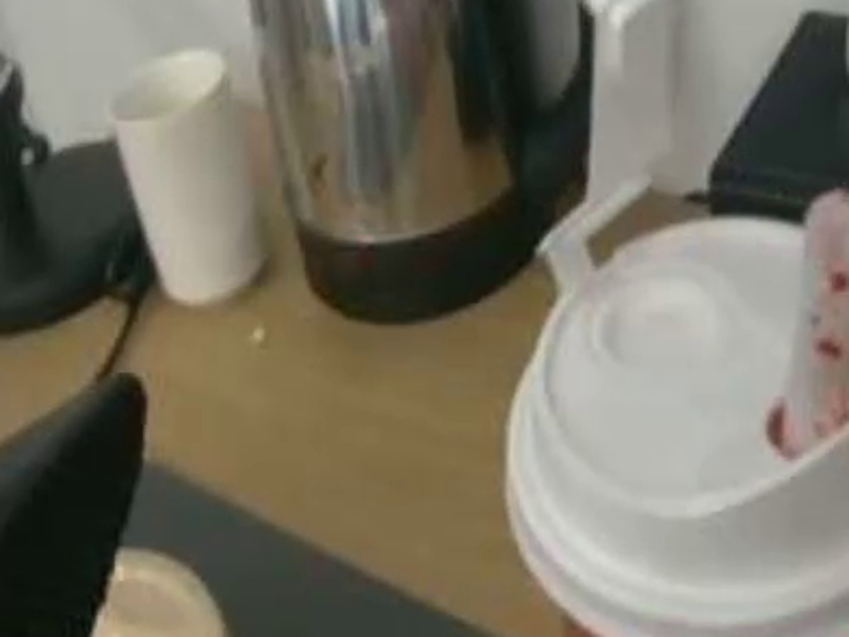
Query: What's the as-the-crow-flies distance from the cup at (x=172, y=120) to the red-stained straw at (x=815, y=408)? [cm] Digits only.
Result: 46.1
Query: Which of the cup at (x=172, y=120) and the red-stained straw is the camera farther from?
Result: cup
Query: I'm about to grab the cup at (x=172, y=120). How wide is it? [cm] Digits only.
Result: 6.5
